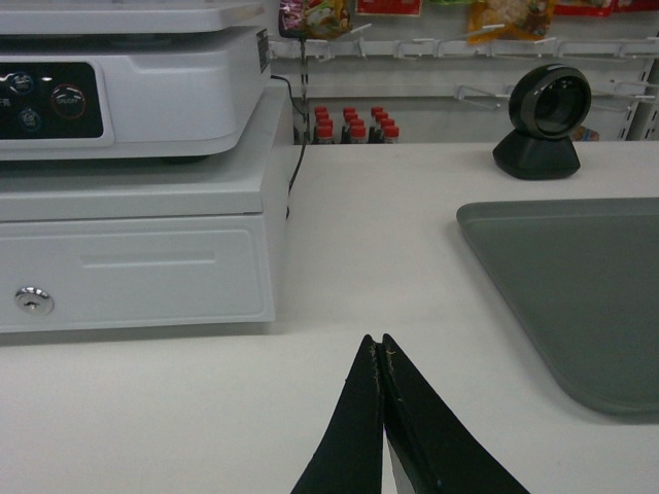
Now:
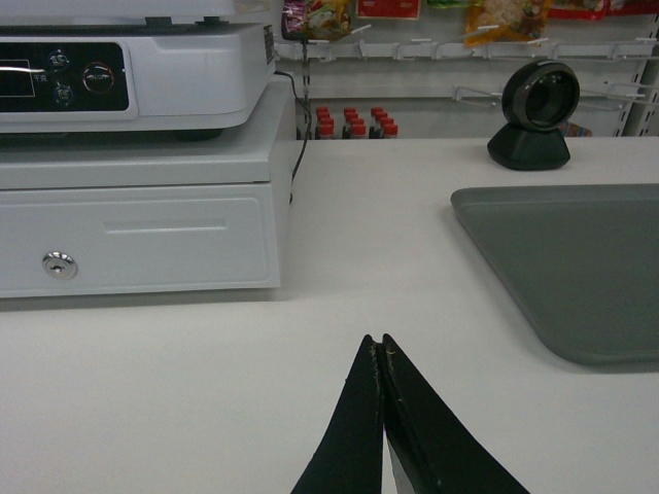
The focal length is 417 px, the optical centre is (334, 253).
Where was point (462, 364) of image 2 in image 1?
[473, 412]
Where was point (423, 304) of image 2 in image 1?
[429, 337]
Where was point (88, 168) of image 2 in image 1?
[60, 199]
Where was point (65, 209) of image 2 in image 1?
[37, 243]
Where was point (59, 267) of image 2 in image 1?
[33, 303]
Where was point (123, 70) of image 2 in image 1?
[95, 93]
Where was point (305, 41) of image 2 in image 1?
[303, 39]
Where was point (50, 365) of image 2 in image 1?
[22, 415]
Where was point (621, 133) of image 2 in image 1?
[627, 132]
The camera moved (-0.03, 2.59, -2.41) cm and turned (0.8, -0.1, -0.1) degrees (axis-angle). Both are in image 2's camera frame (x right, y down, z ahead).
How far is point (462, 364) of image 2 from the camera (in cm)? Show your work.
In image 1: (473, 412)
Lens distortion: small
Corrected for the turn = (473, 412) rotated by (-0.8, 0.1, 0.1) degrees = (474, 419)
Shift in y = 419 - 364 = 55 px
Pixels from centre = 419 - 253 = 166 px
Depth = (focal length * move down - pixels from centre * move ahead) / shift = (417 * 2.59 - 166 * (-2.41)) / 55 = (1080.03 - (-400.06)) / 55 = 1480.09 / 55 = 26.9 cm
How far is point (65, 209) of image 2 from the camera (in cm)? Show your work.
In image 1: (37, 243)
Lens distortion: small
Corrected for the turn = (37, 243) rotated by (-0.8, 0.1, 0.1) degrees = (38, 248)
Shift in y = 248 - 209 = 39 px
Pixels from centre = 248 - 253 = -5 px
Depth = (focal length * move down - pixels from centre * move ahead) / shift = (417 * 2.59 - (-5) * (-2.41)) / 39 = (1080.03 - 12.05) / 39 = 1067.98 / 39 = 27.4 cm
